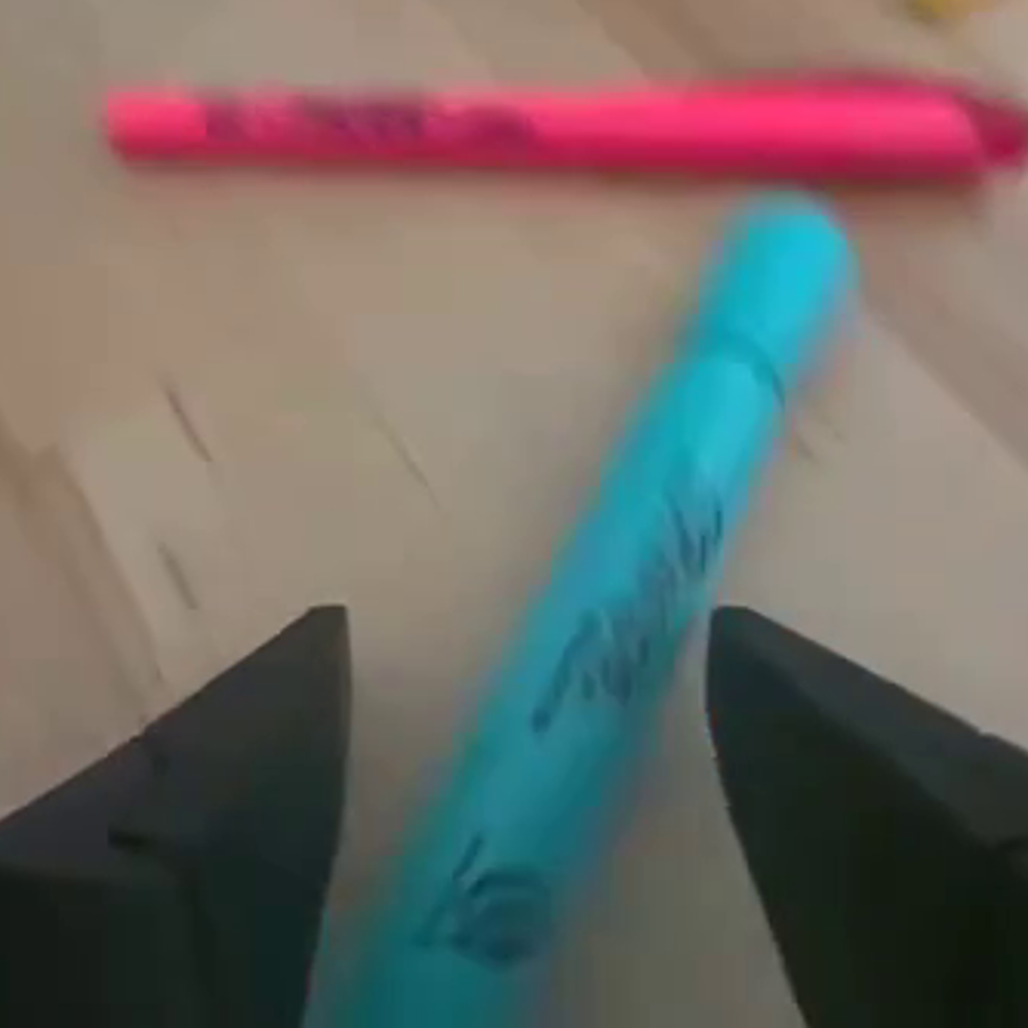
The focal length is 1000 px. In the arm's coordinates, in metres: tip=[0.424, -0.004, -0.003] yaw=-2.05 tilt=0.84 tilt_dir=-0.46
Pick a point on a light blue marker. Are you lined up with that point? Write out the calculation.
Light blue marker: at (654, 549)
Where the gripper would land, going straight down: (540, 648)
Gap right in the picture ≈ 0.013 m
Gap up in the picture ≈ 0.010 m
Picture right, in the arm's axes = (cos(yaw), sin(yaw)) = (cos(-2.05), sin(-2.05)) = (-0.461, -0.887)
Picture up, in the arm's axes = (-sin(yaw), cos(yaw)) = (0.887, -0.461)
Move = gap right * picture right + gap up * picture up = 0.013 * (-0.461, -0.887) + 0.010 * (0.887, -0.461) = (0.003, -0.016) m
New position = tip + move = (0.424, -0.004) + (0.003, -0.016) = (0.427, -0.020) m
Distance to move = sqrt(0.003^2 + (-0.016)^2) = 0.016 m
Lined up (within 0.02 m)? 0.016 < 0.02, so yes
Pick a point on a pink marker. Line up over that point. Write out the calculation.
Pink marker: at (543, 130)
Where the gripper would land, going straight down: (540, 648)
Gap right in the picture ≈ 0.003 m
Gap up in the picture ≈ 0.078 m
Picture right, in the arm's axes = (cos(yaw), sin(yaw)) = (cos(-2.05), sin(-2.05)) = (-0.461, -0.887)
Picture up, in the arm's axes = (-sin(yaw), cos(yaw)) = (0.887, -0.461)
Move = gap right * picture right + gap up * picture up = 0.003 * (-0.461, -0.887) + 0.078 * (0.887, -0.461) = (0.068, -0.039) m
New position = tip + move = (0.424, -0.004) + (0.068, -0.039) = (0.492, -0.043) m
Distance to move = sqrt(0.068^2 + (-0.039)^2) = 0.078 m
Lined up already (within 0.02 m)? 0.078 >= 0.02, so no
